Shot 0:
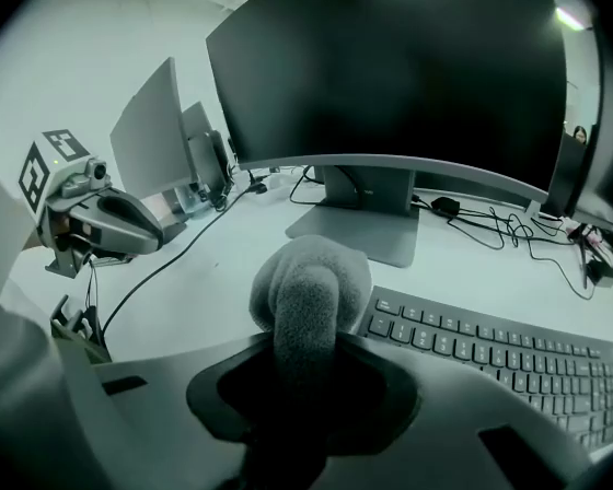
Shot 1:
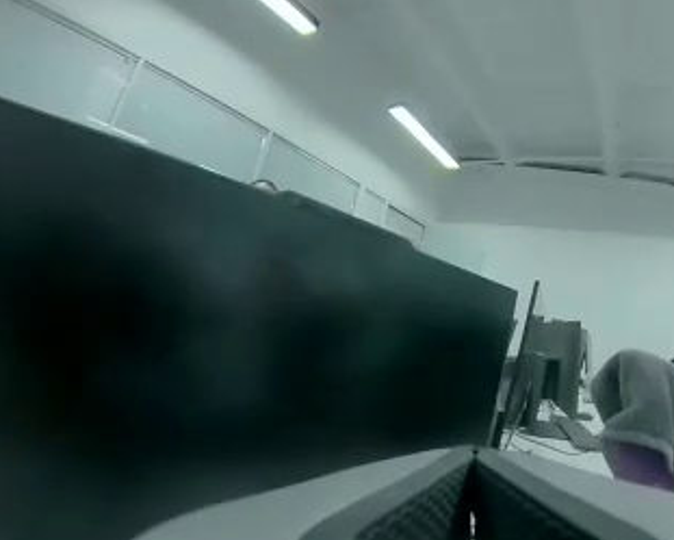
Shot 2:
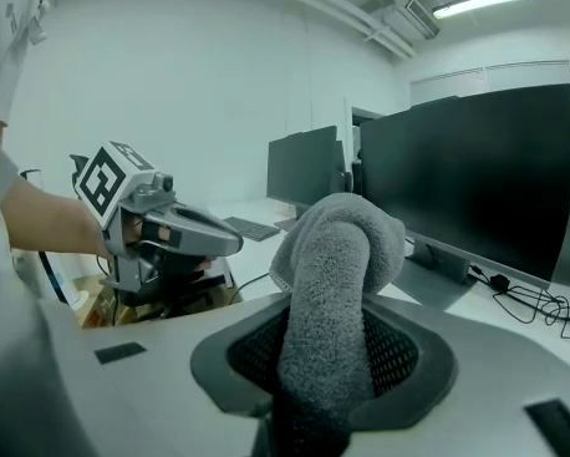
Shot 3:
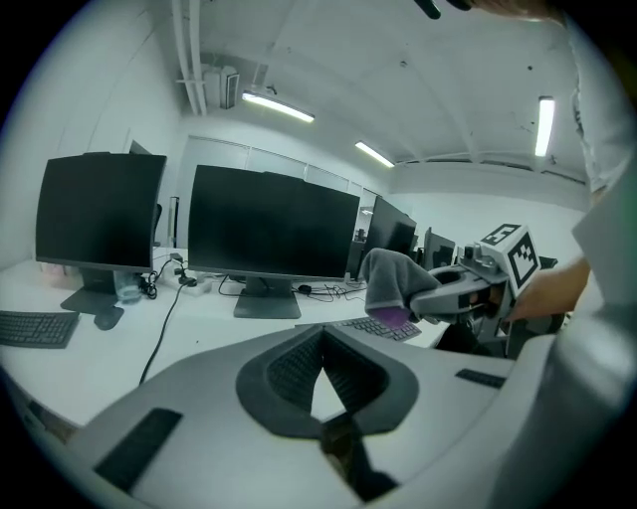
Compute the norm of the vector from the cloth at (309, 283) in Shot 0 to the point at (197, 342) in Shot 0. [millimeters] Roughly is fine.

172mm

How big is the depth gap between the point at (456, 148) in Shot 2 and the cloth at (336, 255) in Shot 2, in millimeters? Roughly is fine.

152mm

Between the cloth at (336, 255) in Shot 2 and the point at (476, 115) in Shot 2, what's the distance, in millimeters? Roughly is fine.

375mm

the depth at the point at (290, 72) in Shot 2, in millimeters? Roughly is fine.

1568mm

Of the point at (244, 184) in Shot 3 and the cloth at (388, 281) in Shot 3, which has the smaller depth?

the cloth at (388, 281) in Shot 3

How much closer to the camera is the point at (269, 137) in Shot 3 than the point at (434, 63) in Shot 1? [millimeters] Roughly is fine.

491mm

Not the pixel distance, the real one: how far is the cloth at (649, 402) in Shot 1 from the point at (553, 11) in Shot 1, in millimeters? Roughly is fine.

2996mm

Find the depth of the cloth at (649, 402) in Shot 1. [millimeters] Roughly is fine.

115mm

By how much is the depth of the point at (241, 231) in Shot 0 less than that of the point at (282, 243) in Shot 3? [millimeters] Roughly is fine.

118mm

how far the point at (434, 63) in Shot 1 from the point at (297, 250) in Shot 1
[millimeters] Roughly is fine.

3522mm

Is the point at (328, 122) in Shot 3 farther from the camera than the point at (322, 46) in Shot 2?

yep

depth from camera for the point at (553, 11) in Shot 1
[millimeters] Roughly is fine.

1777mm

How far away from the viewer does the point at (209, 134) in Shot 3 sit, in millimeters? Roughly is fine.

1927mm

